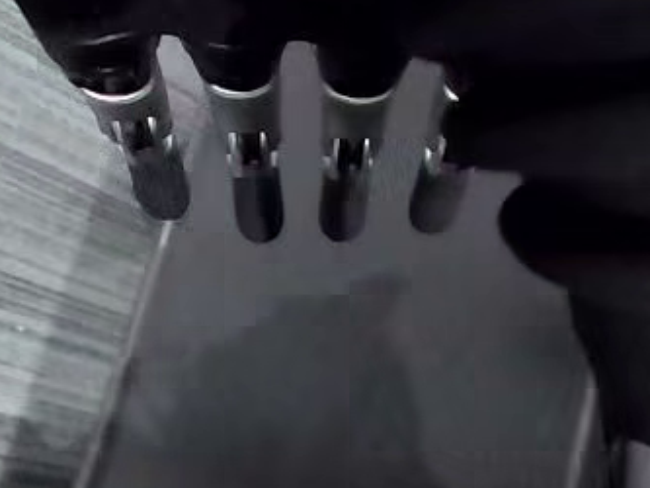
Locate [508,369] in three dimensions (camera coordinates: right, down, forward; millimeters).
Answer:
(49, 33, 152)

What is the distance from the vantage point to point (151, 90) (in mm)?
126

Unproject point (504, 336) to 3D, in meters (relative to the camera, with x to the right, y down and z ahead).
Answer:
(0.049, 0.025, 0.158)

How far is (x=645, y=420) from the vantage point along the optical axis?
6.8 centimetres

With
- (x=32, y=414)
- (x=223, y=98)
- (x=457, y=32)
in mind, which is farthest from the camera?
(x=32, y=414)

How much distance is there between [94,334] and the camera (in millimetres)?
630

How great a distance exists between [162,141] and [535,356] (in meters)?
0.105

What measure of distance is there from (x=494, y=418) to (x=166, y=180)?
105 mm

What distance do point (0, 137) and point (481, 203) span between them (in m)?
0.549

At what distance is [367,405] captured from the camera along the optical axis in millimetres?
194

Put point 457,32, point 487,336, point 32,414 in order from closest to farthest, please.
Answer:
1. point 457,32
2. point 487,336
3. point 32,414

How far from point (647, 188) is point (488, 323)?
11.6cm

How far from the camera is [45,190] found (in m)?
0.617

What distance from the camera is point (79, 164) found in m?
0.635

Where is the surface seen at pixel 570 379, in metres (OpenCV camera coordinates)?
(0.059, 0.032, 0.135)

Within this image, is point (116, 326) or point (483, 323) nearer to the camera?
point (483, 323)

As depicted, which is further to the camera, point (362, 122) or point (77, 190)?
point (77, 190)

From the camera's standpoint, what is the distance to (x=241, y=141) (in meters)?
0.148

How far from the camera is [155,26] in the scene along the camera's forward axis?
9.1 cm

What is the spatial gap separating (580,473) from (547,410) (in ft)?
0.057

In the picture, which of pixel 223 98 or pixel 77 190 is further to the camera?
pixel 77 190

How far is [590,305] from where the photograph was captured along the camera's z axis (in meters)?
0.068
